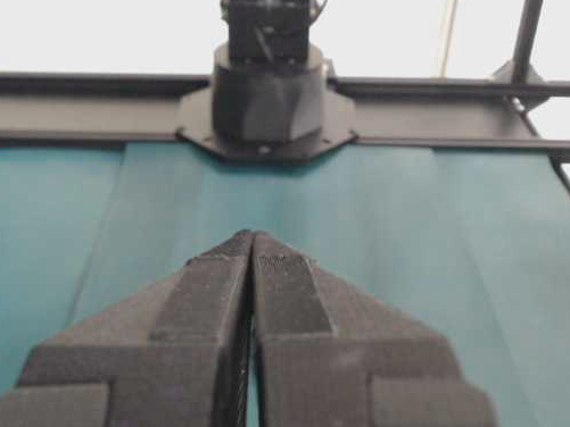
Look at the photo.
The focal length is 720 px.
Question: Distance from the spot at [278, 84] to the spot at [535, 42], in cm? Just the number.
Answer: 38.2

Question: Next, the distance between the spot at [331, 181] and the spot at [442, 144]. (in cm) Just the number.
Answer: 13.3

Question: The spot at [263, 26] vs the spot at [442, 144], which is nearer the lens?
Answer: spot at [263, 26]

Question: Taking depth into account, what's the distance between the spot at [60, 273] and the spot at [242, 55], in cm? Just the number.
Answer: 24.3

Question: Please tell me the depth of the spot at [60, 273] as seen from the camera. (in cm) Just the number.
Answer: 52.0

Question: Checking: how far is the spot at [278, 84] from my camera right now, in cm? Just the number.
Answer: 63.4

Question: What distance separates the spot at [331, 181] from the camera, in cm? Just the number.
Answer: 63.9

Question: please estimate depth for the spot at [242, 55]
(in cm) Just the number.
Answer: 62.5

